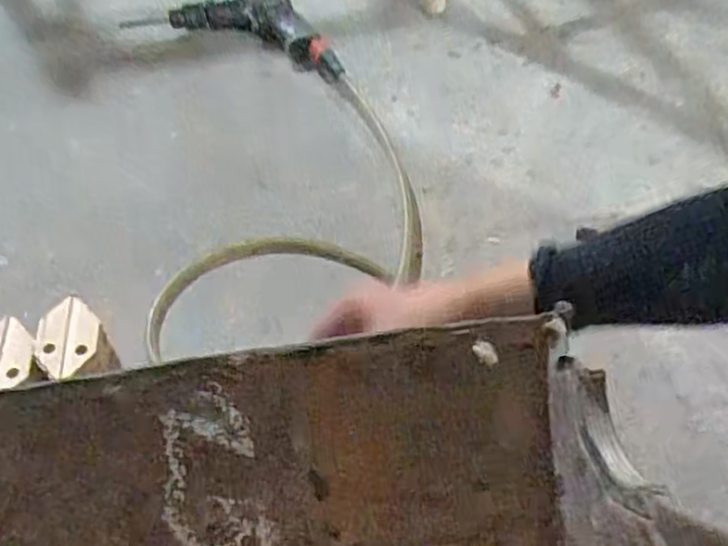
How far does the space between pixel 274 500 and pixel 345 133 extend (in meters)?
0.533

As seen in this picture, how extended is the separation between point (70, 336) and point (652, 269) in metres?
0.442

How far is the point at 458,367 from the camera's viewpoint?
1.151ft

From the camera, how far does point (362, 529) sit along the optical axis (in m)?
0.378

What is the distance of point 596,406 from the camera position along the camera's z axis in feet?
1.035

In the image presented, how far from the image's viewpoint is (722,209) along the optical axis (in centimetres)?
37.4

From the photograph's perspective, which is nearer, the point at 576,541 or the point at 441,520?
the point at 576,541

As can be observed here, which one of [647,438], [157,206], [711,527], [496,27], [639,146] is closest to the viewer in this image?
[711,527]

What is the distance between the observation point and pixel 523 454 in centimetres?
37.3

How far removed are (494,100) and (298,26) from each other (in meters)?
0.273

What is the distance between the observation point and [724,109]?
2.856 ft

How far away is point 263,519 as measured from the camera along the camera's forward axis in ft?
1.205

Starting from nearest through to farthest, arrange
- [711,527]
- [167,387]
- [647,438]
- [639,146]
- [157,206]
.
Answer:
[167,387], [711,527], [647,438], [157,206], [639,146]

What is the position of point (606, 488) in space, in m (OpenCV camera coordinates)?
(0.108, 0.096, 0.302)

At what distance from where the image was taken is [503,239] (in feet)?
2.338

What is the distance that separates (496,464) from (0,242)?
560mm

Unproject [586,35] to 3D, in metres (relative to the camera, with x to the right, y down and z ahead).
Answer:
(0.312, -0.333, 0.974)

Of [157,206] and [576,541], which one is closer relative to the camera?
[576,541]

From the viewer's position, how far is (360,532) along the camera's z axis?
37.8 cm

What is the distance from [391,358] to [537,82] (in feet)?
2.109

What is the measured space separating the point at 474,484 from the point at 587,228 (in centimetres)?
39.0

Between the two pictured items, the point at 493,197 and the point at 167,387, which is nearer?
the point at 167,387

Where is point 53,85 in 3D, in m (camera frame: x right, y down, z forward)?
(-0.392, -0.236, 0.843)
